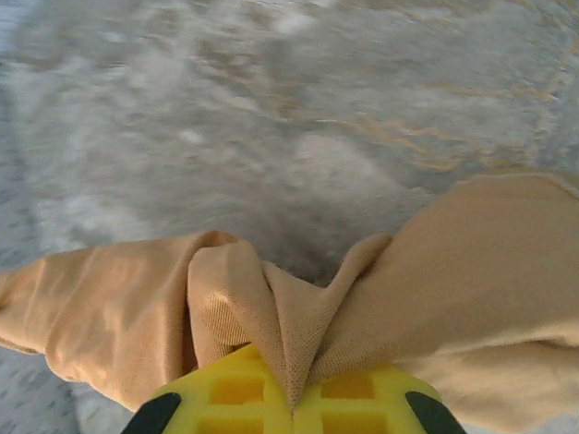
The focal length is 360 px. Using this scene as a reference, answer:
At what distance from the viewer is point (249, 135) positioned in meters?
0.336

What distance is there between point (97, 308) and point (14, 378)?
64.0cm

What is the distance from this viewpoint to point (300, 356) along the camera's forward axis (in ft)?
0.240

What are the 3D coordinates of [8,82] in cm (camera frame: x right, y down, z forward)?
(-49.2, -23.5, 62.4)

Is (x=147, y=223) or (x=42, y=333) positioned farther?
(x=147, y=223)

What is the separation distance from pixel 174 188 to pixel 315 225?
0.185 m

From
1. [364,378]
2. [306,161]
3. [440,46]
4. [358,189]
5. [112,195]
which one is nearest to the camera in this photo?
[364,378]

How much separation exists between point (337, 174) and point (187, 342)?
0.592ft

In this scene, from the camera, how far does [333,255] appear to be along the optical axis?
11.87 inches

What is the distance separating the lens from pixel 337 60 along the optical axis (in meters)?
0.277

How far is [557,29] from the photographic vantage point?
20.1cm

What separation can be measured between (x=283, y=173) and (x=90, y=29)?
35.1 centimetres

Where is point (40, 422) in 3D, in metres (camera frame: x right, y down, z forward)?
(-0.459, 0.379, 0.657)

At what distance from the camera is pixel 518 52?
21.2 centimetres

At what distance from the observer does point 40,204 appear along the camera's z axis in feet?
2.021

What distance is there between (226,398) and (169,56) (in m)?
0.391

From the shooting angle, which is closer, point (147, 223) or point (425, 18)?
point (425, 18)

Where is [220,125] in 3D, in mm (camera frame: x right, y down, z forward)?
(-68, -90, 354)

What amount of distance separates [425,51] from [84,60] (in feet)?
1.464

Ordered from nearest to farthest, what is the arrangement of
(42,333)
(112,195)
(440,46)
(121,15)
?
(42,333), (440,46), (121,15), (112,195)

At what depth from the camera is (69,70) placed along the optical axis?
50.2 cm

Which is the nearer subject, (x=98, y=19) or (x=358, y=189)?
(x=358, y=189)

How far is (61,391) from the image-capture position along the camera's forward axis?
69.2 cm
